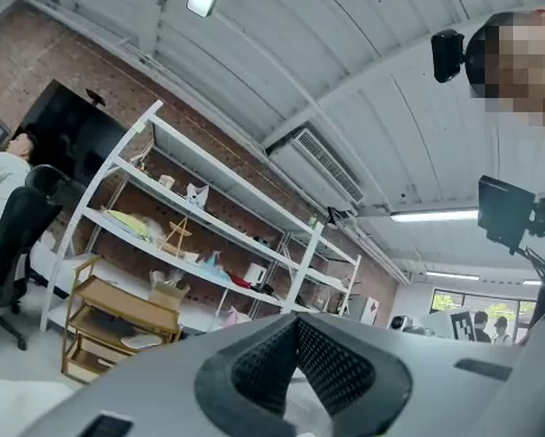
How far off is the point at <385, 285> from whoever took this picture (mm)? 3952
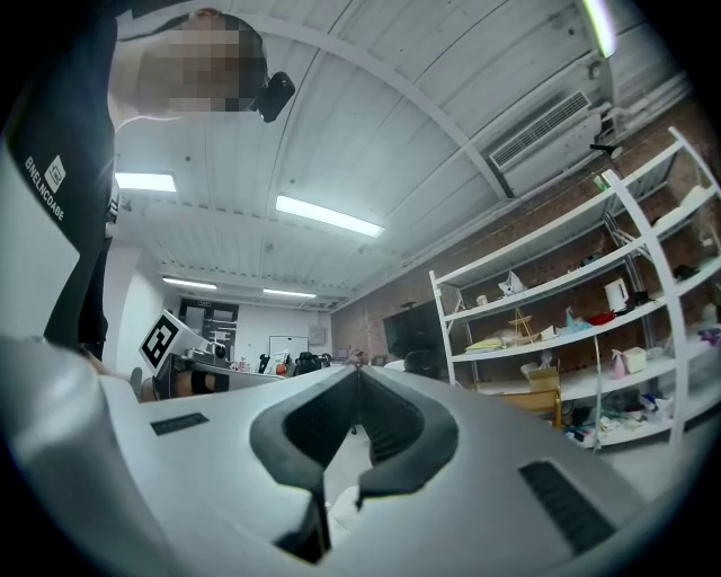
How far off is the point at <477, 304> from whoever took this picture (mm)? 1882
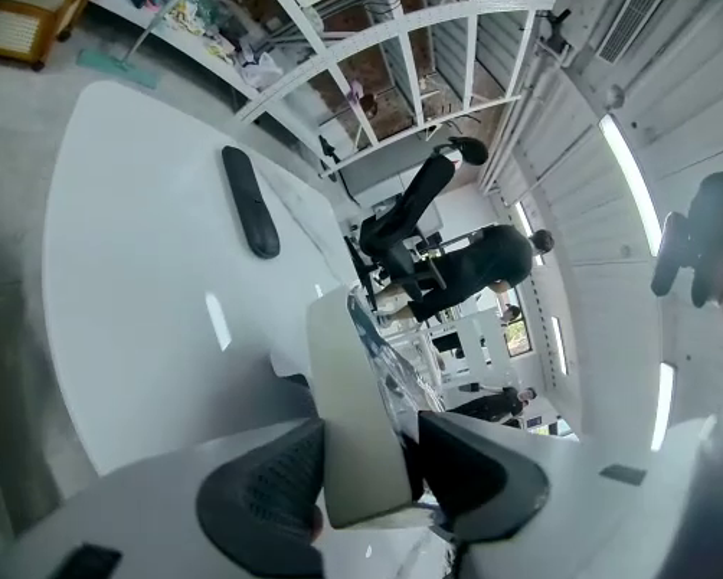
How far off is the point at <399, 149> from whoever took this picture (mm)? 2348
